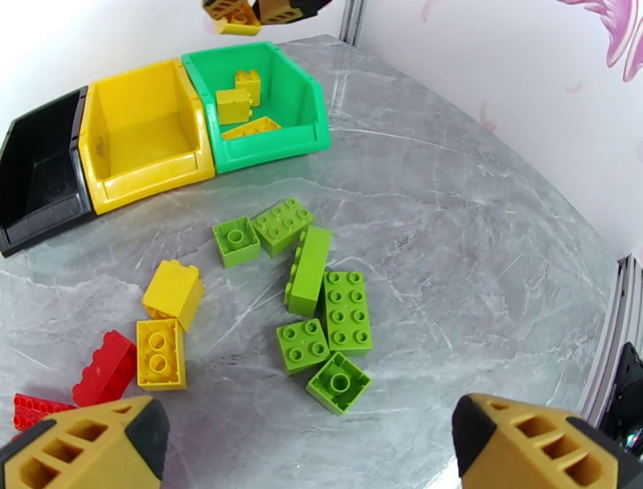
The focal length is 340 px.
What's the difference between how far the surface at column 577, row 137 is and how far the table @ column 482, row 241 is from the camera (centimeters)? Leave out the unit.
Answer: 6.0
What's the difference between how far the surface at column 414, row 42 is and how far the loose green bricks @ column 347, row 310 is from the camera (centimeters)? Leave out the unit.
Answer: 28.6
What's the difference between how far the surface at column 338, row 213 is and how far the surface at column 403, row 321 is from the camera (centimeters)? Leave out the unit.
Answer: 5.5
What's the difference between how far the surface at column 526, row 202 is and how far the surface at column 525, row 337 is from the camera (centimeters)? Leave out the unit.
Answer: 11.1
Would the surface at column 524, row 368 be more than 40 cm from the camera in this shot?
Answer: nope
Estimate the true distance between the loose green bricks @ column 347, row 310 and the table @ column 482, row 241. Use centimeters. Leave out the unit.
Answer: 18.3
